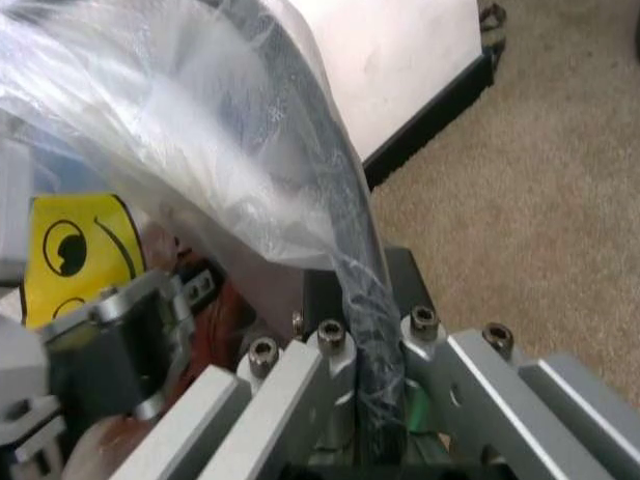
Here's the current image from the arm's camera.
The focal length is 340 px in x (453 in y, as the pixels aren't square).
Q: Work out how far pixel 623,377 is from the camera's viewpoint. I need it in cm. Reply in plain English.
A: Along the camera's viewing axis, pixel 623,377 is 32.6 centimetres out.
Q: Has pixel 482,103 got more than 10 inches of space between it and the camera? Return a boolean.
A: true
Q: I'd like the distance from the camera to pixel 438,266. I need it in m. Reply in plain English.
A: Seen from the camera, pixel 438,266 lies at a depth of 0.468 metres.
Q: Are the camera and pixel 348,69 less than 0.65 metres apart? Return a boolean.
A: true
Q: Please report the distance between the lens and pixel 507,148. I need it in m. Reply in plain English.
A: Measured from the camera, pixel 507,148 is 0.499 metres away.
